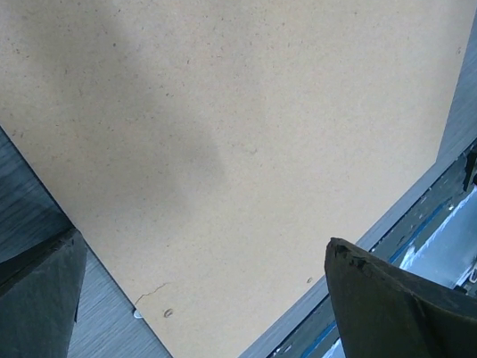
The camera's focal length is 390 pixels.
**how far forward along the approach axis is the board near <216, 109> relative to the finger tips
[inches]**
2.0 in

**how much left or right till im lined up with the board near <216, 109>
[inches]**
0.1 in to the right

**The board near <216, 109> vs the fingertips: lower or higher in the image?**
higher

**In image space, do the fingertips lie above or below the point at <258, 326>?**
above

